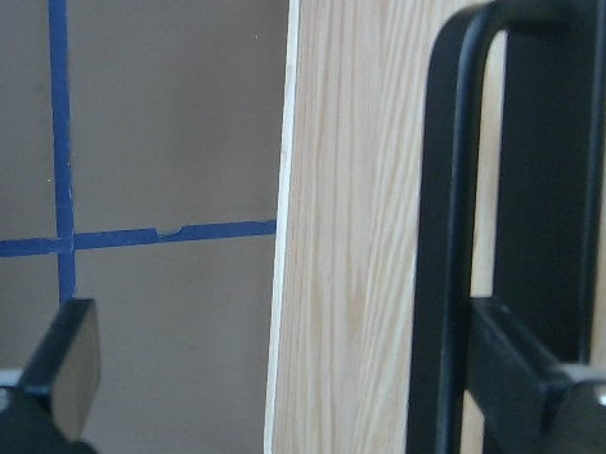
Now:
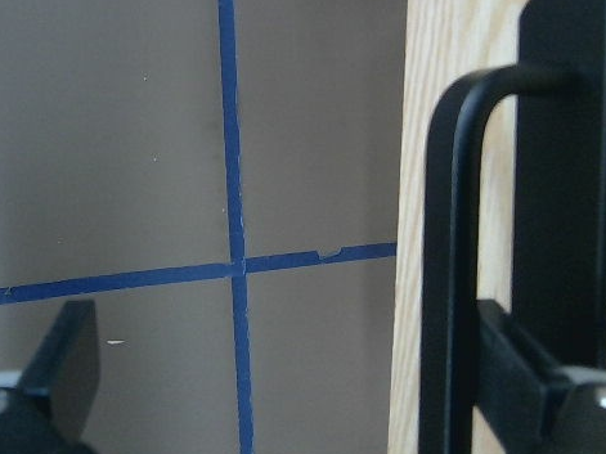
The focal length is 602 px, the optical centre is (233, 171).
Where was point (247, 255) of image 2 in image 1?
[76, 230]
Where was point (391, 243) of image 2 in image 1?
[241, 223]
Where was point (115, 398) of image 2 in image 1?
out of view
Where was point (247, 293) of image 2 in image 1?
[75, 272]
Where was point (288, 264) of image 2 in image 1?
[123, 241]
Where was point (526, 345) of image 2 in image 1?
on the gripper
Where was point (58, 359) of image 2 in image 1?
on the gripper
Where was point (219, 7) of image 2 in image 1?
out of view
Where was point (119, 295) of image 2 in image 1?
out of view
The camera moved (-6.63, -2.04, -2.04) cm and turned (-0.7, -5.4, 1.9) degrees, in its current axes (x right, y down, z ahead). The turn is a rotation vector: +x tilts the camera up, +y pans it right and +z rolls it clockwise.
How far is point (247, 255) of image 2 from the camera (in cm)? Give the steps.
Same point in image 1: (76, 230)
Lens distortion: small
Corrected for the turn = (76, 230) rotated by (0.7, 5.4, -1.9) degrees = (137, 226)
Parallax in x = 137 − 247 = -110 px
Pixels from centre = 137 − 233 = -96 px
Depth = (focal length × move right − pixels from centre × move ahead) / parallax = (602 × (-6.63) − (-96) × (-2.04)) / (-110) = (-3991.26 − 195.84) / (-110) = -4187.1 / (-110) = 38.1 cm
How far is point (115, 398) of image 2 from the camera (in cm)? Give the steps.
Same point in image 1: out of view, so can't triangulate
Estimated depth ≈ 37.5 cm
